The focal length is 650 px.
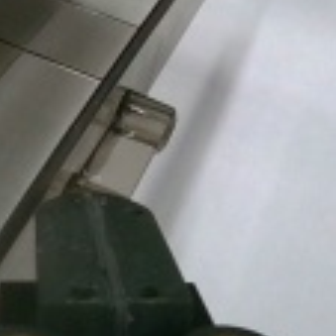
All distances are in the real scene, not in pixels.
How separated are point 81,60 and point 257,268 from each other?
89 millimetres

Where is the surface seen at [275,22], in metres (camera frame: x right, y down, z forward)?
(0.037, -0.053, 0.253)

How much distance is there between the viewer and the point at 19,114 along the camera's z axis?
0.19 m

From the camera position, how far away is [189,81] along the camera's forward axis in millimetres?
220

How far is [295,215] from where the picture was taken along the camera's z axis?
7.54 inches

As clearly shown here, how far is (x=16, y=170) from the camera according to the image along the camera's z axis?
7.01 inches

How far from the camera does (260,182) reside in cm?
19.7

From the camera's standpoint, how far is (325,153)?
212 millimetres

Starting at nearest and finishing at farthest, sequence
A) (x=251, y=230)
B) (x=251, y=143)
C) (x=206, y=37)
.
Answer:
(x=251, y=230)
(x=251, y=143)
(x=206, y=37)

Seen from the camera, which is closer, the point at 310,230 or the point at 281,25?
the point at 310,230

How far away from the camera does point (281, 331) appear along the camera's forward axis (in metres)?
0.17

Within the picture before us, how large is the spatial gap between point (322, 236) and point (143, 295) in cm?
11.6

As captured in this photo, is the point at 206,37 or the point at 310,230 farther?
the point at 206,37

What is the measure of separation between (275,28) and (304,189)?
76 mm

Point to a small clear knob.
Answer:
[135, 123]

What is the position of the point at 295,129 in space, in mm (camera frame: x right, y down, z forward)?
(38, -12, 216)

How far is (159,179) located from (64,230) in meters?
0.09

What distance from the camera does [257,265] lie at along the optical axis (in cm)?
17.7
